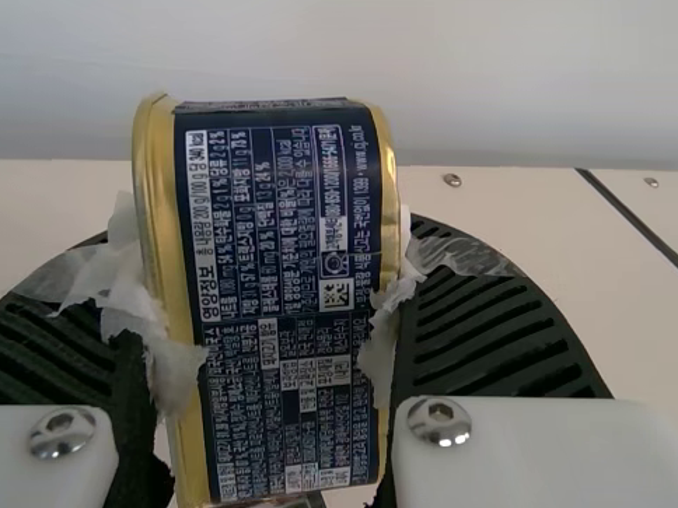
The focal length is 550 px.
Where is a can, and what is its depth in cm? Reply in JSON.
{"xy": [294, 314], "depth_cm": 10.4}
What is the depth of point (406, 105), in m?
0.425
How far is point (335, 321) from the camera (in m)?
0.106
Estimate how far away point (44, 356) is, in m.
0.087
